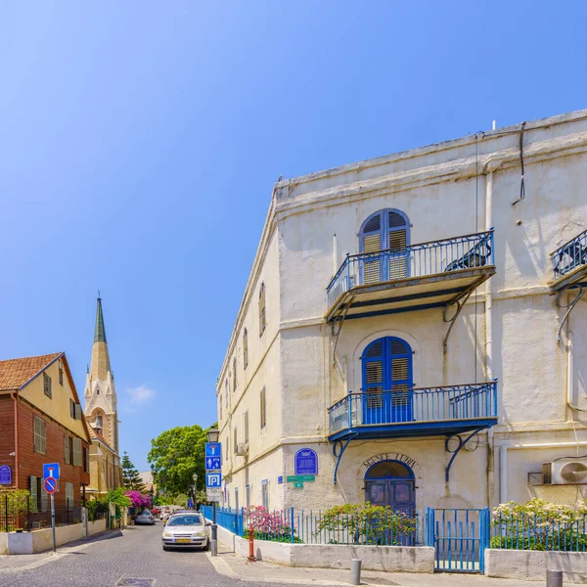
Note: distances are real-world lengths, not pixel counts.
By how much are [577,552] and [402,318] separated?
6.19m

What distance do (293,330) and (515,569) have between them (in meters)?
7.50

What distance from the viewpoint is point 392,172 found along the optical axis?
1409 cm

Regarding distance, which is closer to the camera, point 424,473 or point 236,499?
point 424,473

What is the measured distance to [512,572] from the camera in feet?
34.2

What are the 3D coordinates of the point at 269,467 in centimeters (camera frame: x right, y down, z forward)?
(-73, 528, 1574)

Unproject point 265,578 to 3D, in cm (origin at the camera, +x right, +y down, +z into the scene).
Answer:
(-58, 594, 1079)

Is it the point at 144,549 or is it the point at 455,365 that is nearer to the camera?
the point at 455,365

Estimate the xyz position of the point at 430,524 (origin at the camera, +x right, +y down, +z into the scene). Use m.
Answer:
(3.03, 5.11, 11.43)

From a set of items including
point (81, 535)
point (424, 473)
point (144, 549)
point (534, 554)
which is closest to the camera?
point (534, 554)

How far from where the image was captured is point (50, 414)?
927 inches

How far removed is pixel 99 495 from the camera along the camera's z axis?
4209 cm

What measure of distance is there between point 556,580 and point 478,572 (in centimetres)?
310

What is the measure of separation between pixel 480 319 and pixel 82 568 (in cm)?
1174

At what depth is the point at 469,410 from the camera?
478 inches

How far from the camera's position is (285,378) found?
14109 millimetres

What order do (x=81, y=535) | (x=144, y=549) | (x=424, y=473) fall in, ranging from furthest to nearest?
1. (x=81, y=535)
2. (x=144, y=549)
3. (x=424, y=473)

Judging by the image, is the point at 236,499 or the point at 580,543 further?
the point at 236,499

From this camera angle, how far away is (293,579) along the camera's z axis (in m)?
10.5

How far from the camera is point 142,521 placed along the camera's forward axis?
46.4 metres

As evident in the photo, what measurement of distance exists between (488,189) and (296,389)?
7.24m

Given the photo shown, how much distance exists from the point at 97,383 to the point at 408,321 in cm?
5020

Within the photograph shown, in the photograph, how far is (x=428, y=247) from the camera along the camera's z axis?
13.0 meters
